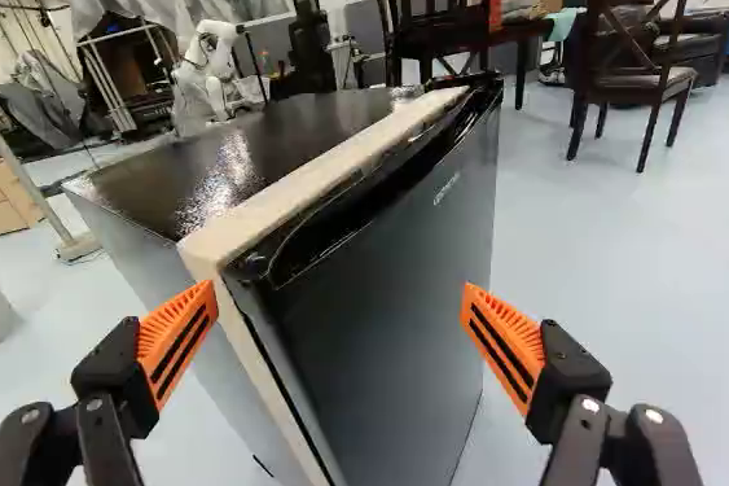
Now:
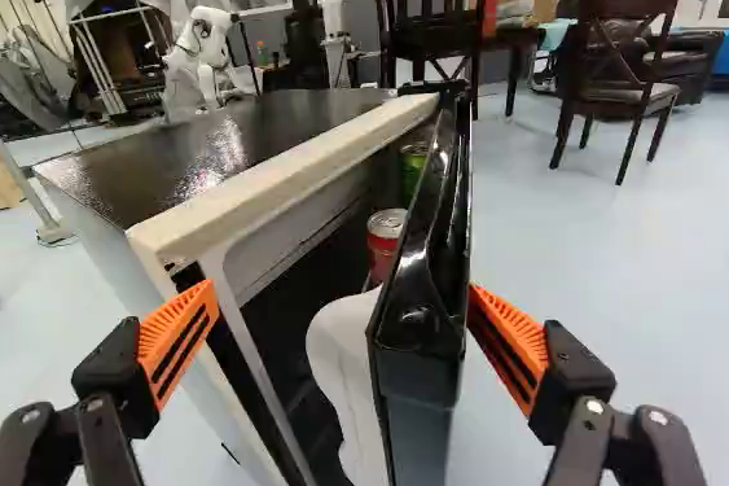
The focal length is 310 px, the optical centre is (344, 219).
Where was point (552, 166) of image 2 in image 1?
[569, 157]
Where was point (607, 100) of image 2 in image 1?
[622, 87]
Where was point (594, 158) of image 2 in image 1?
[613, 147]
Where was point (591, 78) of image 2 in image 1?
[604, 66]
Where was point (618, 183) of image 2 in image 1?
[639, 171]
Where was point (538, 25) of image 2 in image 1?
[545, 15]
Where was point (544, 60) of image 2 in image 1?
[551, 51]
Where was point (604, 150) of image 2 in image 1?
[622, 138]
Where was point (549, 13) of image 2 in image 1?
[556, 3]
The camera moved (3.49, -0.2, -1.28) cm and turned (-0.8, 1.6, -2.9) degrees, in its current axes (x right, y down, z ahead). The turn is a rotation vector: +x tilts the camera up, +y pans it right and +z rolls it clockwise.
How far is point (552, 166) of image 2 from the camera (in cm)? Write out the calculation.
In image 1: (569, 157)
Lens distortion: small
With the camera's turn undone = (569, 157) rotated by (0.8, -1.6, 2.9) degrees = (559, 165)
Disparity in x = 559 - 552 = 7 px, too small to triangulate
Depth ≈ 194.1 cm
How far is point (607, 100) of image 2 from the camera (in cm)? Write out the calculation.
In image 1: (622, 87)
Lens distortion: small
With the camera's turn undone = (622, 87) rotated by (0.8, -1.6, 2.9) degrees = (614, 99)
Disparity in x = 614 - 607 = 7 px, too small to triangulate
Depth ≈ 161.3 cm
